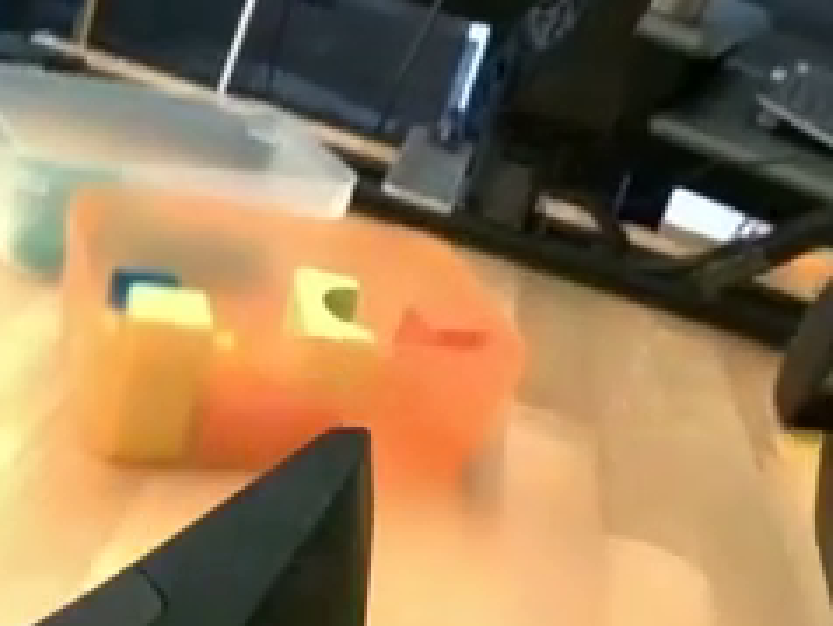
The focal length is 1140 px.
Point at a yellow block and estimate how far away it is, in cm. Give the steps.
Location: (155, 347)
Endpoints: (130, 460), (169, 289)
Size in the image = sqrt((169 - 130)^2 + (460 - 289)^2) = 175 px
Physical size: about 6.8 cm
Distance = focal length * physical size / size in the image = 1140 * 6.8 / 175 = 44.3 cm
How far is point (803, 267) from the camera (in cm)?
96.9
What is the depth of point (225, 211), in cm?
53.7
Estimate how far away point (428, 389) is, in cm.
47.4
